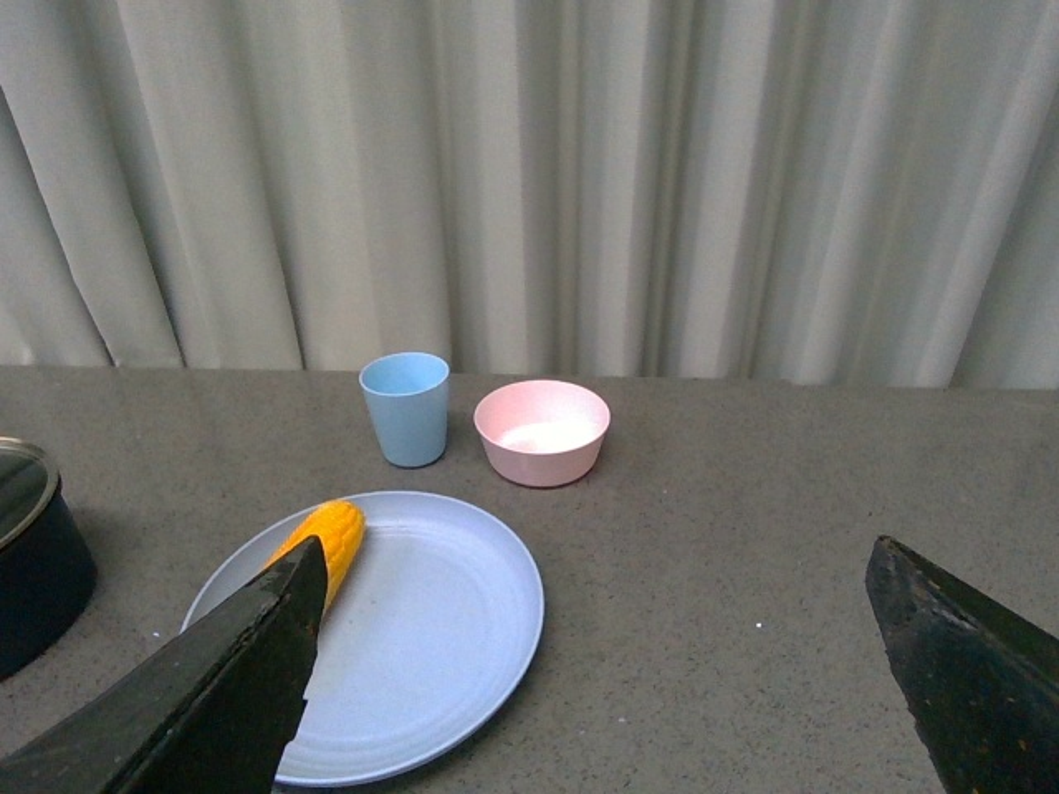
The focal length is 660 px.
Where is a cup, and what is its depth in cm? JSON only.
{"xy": [406, 434], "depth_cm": 56.7}
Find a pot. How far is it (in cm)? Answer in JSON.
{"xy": [45, 561], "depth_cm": 41.6}
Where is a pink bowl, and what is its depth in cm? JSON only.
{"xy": [541, 429], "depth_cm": 63.4}
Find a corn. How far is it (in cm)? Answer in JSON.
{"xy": [336, 521], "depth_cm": 46.8}
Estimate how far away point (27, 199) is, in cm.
67.0
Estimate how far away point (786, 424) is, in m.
0.65
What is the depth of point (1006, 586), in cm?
45.8
